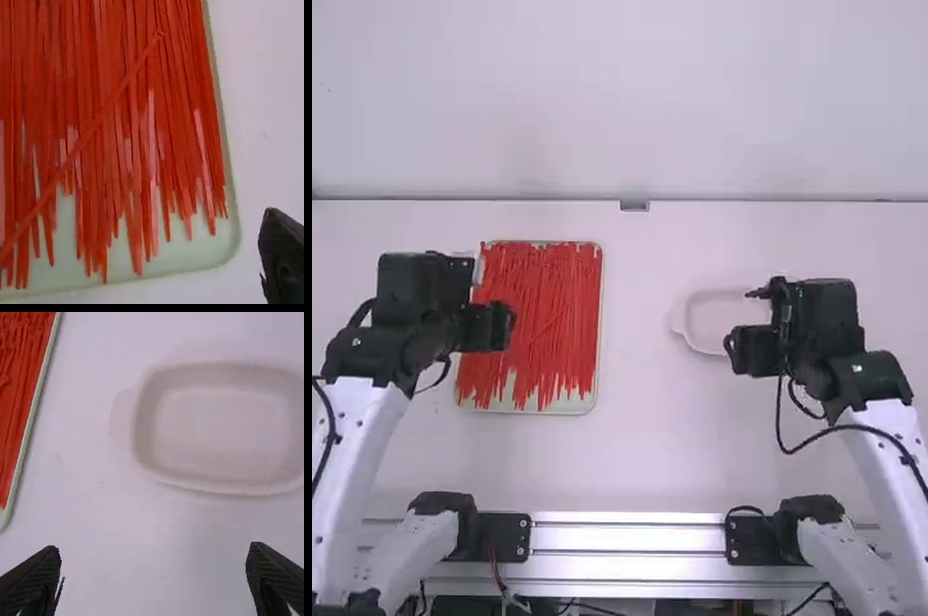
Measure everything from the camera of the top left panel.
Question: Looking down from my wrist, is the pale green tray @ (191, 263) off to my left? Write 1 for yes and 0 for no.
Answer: 0

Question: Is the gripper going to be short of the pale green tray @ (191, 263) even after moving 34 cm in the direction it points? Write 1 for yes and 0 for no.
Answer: 0

